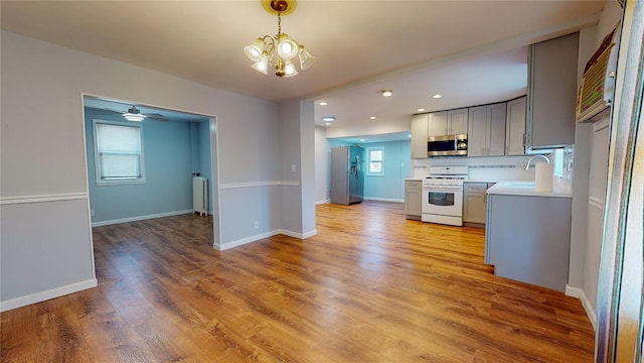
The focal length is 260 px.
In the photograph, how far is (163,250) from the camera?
3.63 metres

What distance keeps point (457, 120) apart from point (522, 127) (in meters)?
1.07

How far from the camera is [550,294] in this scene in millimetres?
2293

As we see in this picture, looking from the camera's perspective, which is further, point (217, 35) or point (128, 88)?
point (128, 88)

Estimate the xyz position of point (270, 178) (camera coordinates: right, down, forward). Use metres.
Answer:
(-0.88, -0.04, 4.34)

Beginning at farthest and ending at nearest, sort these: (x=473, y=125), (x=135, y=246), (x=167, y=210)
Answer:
(x=167, y=210)
(x=473, y=125)
(x=135, y=246)

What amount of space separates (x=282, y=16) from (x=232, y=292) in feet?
7.83

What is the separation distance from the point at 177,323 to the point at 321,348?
1.13m

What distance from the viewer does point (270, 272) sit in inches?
112

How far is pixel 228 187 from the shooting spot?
372cm

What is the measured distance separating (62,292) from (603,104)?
14.4 feet

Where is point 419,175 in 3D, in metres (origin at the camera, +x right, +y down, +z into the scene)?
(2.26, -0.13, 5.97)

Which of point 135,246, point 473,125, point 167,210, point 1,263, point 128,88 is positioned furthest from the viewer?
point 167,210

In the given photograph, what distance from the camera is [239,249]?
3.66m

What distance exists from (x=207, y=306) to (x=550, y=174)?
3440mm

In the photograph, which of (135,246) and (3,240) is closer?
(3,240)

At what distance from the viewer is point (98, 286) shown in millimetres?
2549

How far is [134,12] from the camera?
1842 millimetres

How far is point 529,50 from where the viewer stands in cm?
238

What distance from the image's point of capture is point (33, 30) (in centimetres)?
209

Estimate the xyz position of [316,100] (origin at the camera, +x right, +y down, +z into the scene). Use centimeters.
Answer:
(-9, -134, 423)

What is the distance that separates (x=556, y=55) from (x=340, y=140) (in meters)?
6.21
